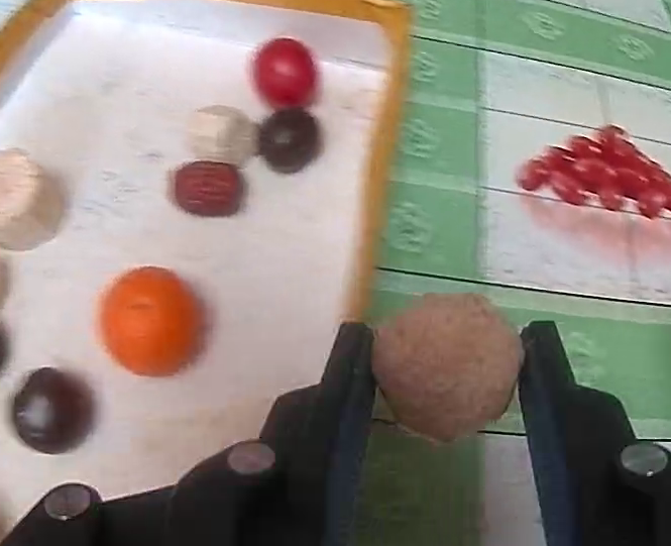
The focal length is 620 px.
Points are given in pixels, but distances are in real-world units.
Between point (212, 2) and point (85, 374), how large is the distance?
0.178m

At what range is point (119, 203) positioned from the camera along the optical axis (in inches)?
9.44

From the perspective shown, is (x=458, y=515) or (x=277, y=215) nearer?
(x=458, y=515)

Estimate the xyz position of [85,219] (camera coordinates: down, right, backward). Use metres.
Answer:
(-0.018, -0.101, -0.234)

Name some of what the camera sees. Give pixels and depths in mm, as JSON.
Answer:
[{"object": "round tan fruit", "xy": [446, 365], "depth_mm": 109}, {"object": "red tomato", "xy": [285, 73], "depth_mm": 251}, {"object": "yellow-rimmed tray", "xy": [390, 89], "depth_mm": 237}]

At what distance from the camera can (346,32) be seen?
0.268 m

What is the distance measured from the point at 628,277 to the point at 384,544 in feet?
0.481

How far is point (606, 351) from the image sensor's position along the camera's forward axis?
0.221 m

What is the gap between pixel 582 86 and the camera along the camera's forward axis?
295 mm

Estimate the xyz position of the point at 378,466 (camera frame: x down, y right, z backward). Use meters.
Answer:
(0.064, 0.012, -0.196)

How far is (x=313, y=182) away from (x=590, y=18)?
212 millimetres

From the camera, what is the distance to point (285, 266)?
0.230 m

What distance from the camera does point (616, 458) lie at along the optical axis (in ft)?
0.252

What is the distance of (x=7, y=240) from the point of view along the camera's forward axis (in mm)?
216

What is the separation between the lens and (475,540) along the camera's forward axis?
0.603ft

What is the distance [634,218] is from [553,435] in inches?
7.91

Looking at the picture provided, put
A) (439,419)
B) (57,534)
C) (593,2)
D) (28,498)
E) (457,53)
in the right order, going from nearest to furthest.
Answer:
(57,534) → (439,419) → (28,498) → (457,53) → (593,2)

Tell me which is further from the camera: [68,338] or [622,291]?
[622,291]
